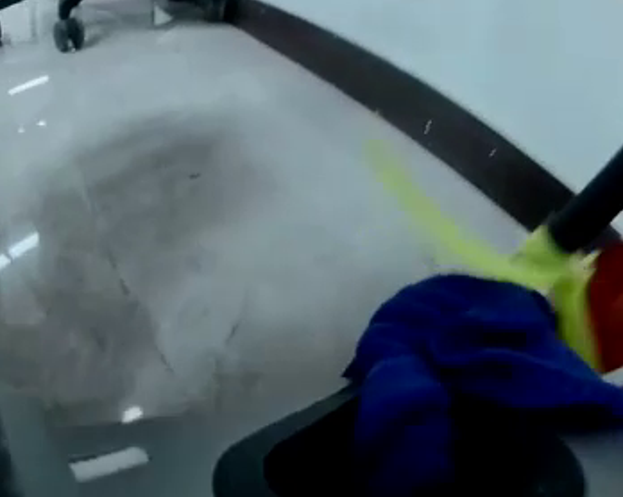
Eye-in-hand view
Where along the depth axis is the point at [570, 72], counting from the camera? I need it in centimetres. No need to be exact. 18 cm.
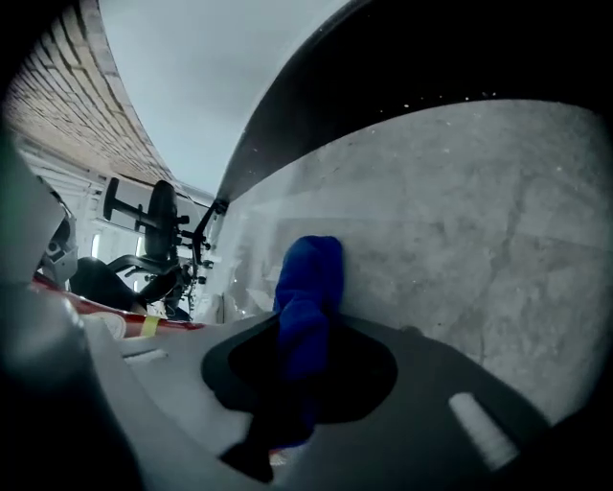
Where along the depth axis is the point at [253, 199], counting from the camera? I need it in centimetres. No need to be exact. 36 cm.
